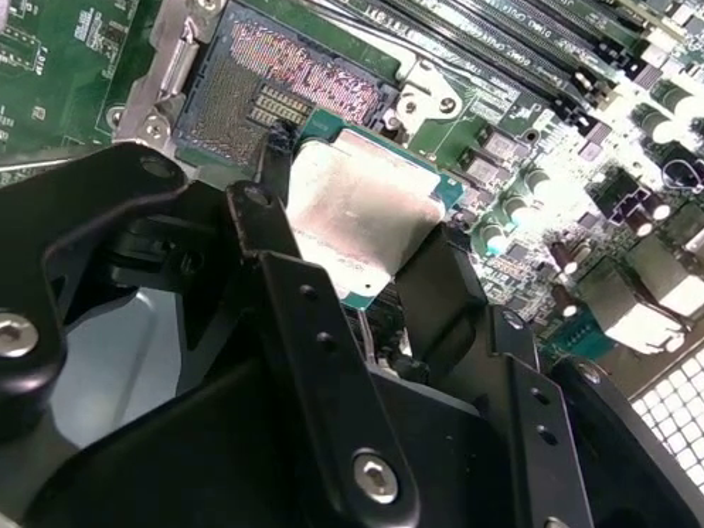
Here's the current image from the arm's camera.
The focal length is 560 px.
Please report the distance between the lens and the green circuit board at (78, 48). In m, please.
0.168 m
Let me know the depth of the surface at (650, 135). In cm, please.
18.8 cm
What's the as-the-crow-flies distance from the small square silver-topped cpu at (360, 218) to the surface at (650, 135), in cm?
10.9 cm
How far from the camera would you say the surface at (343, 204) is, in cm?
14.5 cm
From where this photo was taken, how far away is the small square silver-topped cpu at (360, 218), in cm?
14.8 cm
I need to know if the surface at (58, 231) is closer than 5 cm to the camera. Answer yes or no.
no
